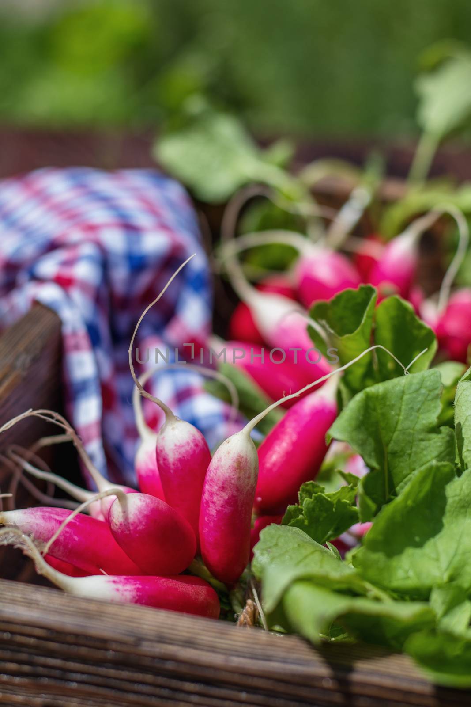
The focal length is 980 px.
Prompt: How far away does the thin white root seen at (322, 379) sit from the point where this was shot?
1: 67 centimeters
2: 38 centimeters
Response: 2: 38 centimeters

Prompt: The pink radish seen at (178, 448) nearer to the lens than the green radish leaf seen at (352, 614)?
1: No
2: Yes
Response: 1: No

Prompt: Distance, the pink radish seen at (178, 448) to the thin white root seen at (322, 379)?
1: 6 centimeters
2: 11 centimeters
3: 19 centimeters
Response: 1: 6 centimeters

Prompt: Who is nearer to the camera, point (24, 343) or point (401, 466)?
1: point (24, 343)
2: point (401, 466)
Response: 2: point (401, 466)

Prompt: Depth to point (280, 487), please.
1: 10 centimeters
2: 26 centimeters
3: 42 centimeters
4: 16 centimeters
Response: 3: 42 centimeters

